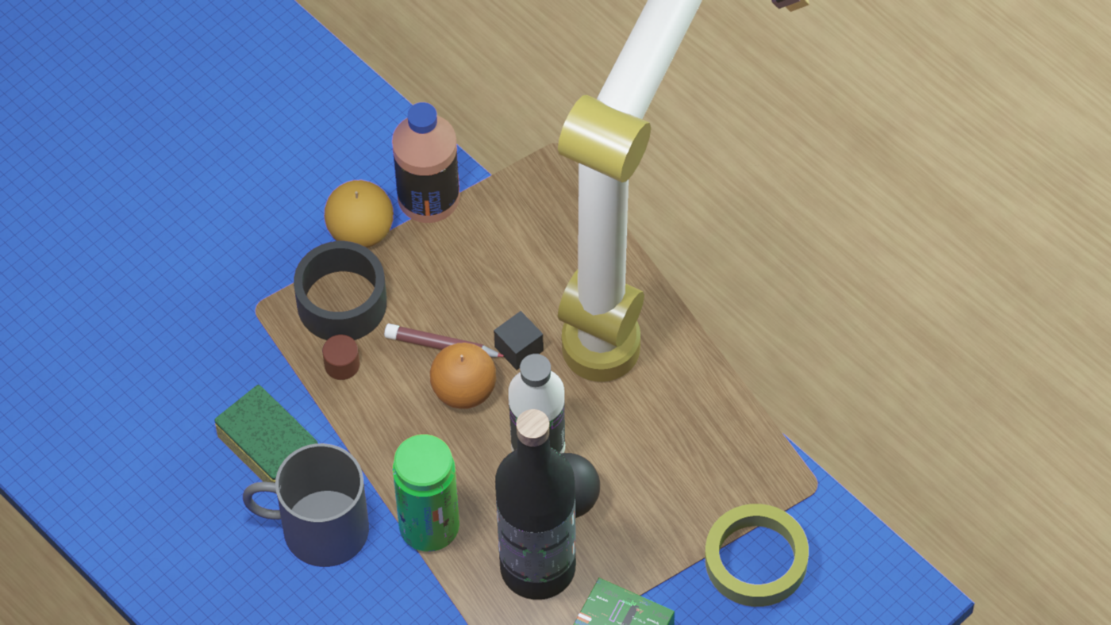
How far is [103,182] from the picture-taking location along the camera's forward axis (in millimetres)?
3865

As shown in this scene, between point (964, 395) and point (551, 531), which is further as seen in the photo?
point (964, 395)

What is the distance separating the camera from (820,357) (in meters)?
4.807

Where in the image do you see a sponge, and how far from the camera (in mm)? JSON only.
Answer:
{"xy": [261, 432], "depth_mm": 3671}

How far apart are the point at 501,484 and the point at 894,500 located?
1.339 m

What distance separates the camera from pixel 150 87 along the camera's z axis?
3.924 meters

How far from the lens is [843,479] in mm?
4717

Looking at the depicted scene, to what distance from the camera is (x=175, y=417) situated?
3723 mm

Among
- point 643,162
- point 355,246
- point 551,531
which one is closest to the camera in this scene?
point 551,531

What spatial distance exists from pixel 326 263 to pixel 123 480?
31.2 cm

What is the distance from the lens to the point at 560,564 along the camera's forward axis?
3561 mm

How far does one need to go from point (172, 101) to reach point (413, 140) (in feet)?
1.083

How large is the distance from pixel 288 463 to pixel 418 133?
37.7 cm

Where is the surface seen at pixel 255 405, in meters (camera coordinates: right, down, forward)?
(-0.303, 0.094, 3.686)

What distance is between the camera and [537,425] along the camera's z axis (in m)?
3.370

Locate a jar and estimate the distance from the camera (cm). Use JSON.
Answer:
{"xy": [426, 493], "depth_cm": 352.8}

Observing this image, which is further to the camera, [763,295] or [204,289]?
[763,295]

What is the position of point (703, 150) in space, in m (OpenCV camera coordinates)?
(0.202, -0.221, 4.969)

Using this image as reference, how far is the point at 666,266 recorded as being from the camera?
192.09 inches
